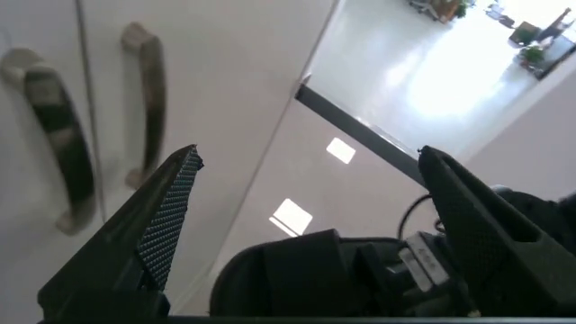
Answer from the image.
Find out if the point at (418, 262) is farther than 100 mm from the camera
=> Yes
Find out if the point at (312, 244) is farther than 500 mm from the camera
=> No
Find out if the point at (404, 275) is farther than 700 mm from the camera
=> No
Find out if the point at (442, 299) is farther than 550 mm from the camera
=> No
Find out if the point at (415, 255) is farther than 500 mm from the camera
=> No
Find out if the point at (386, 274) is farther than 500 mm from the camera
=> No
